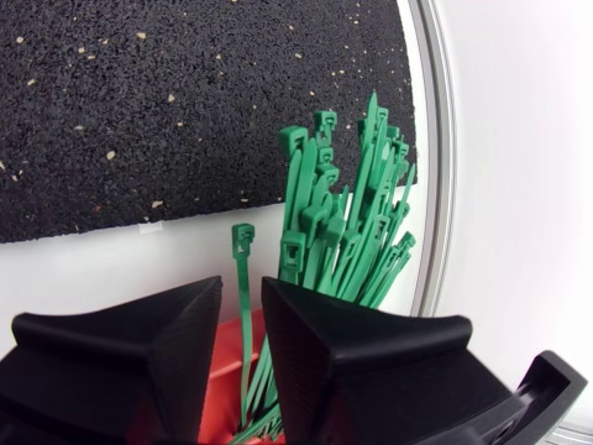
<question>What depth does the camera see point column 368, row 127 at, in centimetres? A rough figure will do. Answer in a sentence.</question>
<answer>The z-distance from the camera to point column 368, row 127 is 10 centimetres.</answer>
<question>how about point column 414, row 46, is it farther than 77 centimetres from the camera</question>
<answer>Nope</answer>
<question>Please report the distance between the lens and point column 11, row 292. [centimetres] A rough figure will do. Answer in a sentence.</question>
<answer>In this image, the depth of point column 11, row 292 is roughly 9 centimetres.</answer>
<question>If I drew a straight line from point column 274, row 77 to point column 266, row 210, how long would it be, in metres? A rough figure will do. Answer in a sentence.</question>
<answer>A string stretched from point column 274, row 77 to point column 266, row 210 would measure 0.10 metres.</answer>
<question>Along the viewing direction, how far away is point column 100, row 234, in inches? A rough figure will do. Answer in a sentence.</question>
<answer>From the viewpoint of this photo, point column 100, row 234 is 5 inches away.</answer>
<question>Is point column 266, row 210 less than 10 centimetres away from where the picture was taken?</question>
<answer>Nope</answer>
